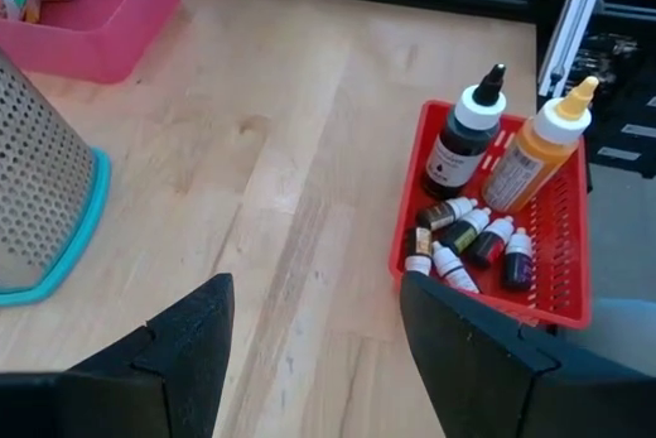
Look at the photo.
Give me the width of the orange bottle @ [538, 148], please.
[A] 0.035 m
[B] 0.022 m
-> A
Q: distance between the orange bottle @ [538, 148] and the dark bottle @ [461, 138]?
[A] 0.021 m
[B] 0.014 m
[C] 0.032 m
[D] 0.047 m
-> D
Longest side of the orange bottle @ [538, 148] — how long?
[A] 0.410 m
[B] 0.107 m
[C] 0.168 m
[D] 0.262 m
-> B
